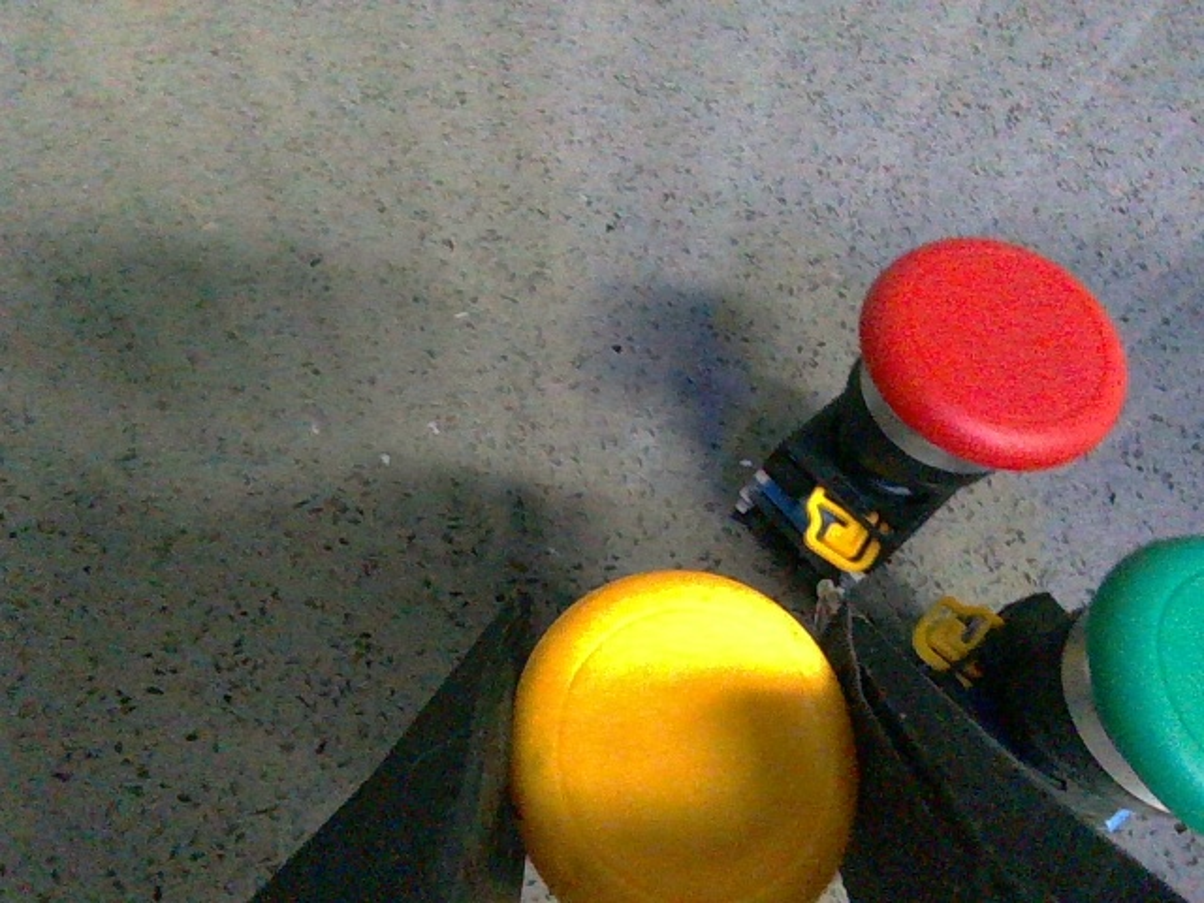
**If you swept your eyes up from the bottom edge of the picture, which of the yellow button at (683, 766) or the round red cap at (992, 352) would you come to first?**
the yellow button

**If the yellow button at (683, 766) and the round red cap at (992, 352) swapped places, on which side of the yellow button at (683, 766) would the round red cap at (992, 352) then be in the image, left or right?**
left

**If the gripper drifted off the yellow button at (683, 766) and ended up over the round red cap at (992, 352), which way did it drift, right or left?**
right

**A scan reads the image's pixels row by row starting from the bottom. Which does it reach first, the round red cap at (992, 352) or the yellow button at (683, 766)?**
the yellow button

